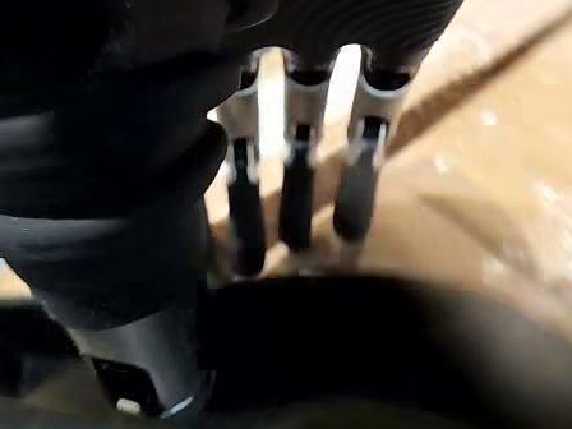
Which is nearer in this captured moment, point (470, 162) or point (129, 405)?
point (129, 405)

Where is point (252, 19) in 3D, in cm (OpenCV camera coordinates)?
(-0.6, -3.2, 6.1)

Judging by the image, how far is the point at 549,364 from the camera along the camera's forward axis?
0.357ft

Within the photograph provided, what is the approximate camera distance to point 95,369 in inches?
3.28

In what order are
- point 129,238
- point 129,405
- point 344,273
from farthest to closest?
point 344,273 → point 129,405 → point 129,238

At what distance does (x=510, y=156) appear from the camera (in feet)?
0.444

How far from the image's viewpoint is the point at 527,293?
0.379ft

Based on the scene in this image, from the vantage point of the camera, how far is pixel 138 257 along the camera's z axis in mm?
67

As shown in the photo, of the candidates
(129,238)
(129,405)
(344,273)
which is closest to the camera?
(129,238)

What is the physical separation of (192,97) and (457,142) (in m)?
0.114

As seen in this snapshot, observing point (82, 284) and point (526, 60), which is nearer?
point (82, 284)

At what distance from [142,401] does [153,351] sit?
1.8 centimetres

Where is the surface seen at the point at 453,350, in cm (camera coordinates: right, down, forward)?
(4.6, 3.8, 11.4)

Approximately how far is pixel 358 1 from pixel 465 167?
8.7 centimetres

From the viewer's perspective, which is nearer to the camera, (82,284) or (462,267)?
(82,284)

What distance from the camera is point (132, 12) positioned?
0.044 metres

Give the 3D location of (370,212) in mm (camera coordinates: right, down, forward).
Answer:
(29, -1, 136)

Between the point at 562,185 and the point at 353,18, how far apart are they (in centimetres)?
9.3

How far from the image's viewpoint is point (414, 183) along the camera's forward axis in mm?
141

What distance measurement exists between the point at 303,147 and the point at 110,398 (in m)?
0.089

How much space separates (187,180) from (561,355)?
0.107 m

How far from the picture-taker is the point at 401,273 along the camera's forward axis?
126 millimetres

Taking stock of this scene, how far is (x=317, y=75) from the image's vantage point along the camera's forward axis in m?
0.105
